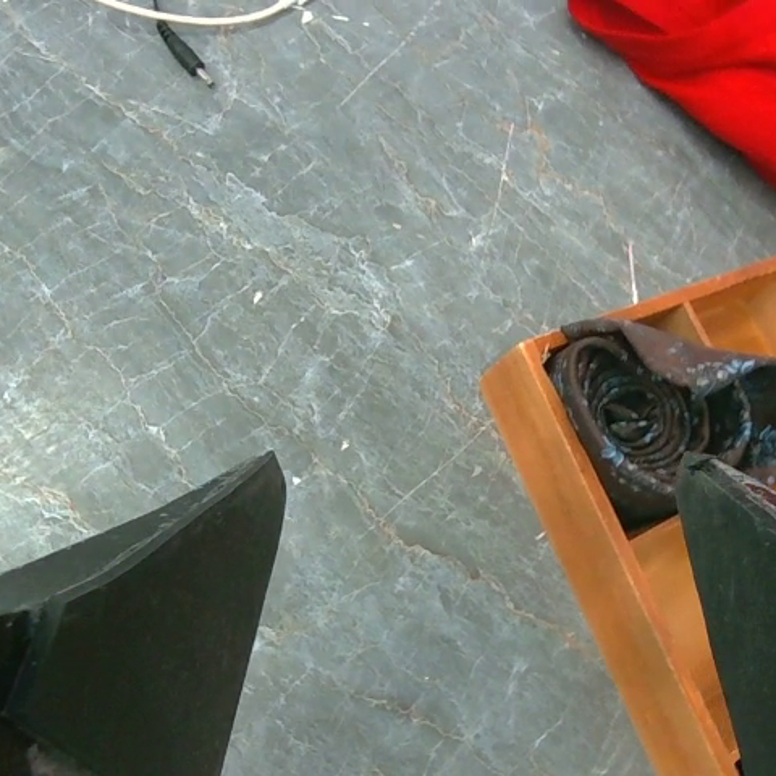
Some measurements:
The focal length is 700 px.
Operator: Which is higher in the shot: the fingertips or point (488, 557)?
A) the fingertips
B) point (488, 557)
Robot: A
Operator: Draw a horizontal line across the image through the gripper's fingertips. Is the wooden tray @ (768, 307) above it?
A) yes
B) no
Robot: A
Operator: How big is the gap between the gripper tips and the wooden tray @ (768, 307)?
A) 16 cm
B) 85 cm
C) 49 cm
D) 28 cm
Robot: D
